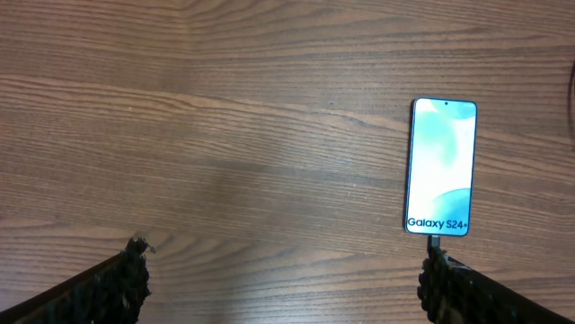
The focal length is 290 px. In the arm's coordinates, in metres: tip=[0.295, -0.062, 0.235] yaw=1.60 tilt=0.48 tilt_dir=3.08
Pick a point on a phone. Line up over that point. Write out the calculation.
Phone: at (444, 117)
Where the gripper would land: (277, 196)
Offset right in the image ≈ 0.193 m
Offset up in the image ≈ 0.093 m
Image right, in the arm's axes = (cos(yaw), sin(yaw)) = (cos(1.60), sin(1.60)) = (-0.029, 1.000)
Image up, in the arm's axes = (-sin(yaw), cos(yaw)) = (-1.000, -0.029)
Move = offset right * image right + offset up * image up = 0.193 * (-0.029, 1.000) + 0.093 * (-1.000, -0.029) = (-0.099, 0.190) m
Target = tip + move = (0.295, -0.062) + (-0.099, 0.190) = (0.196, 0.128) m
Distance to move = sqrt((-0.099)^2 + 0.190^2) = 0.214 m
Lined up before the move (within 0.02 m)? 0.214 >= 0.02, so no
